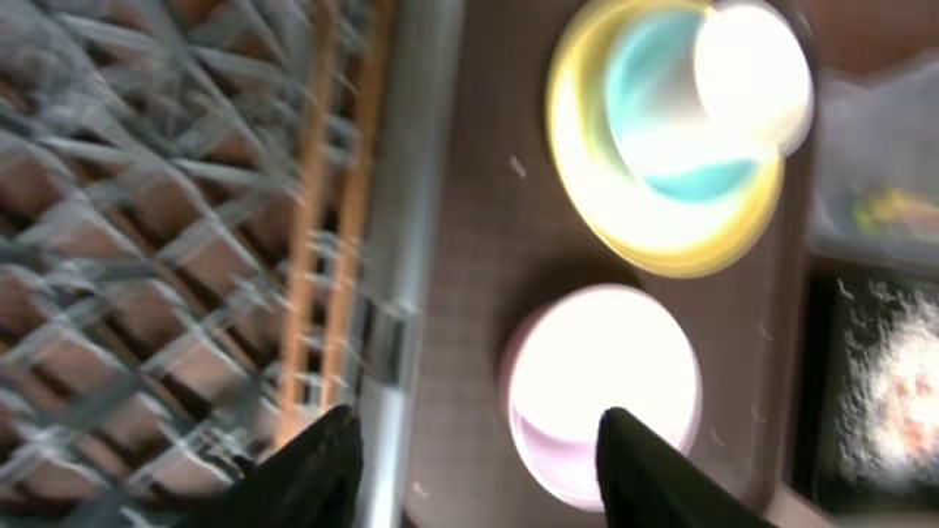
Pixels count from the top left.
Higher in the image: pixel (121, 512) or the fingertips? The fingertips.
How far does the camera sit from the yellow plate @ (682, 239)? 326 millimeters.
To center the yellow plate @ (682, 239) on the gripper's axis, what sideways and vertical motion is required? 144 millimeters to the right, 56 millimeters down.
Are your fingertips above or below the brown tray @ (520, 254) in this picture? Below.
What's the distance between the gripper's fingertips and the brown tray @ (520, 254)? 205 millimeters.
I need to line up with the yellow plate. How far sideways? 144 millimeters to the right.
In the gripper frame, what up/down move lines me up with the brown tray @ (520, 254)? 51 millimeters down.
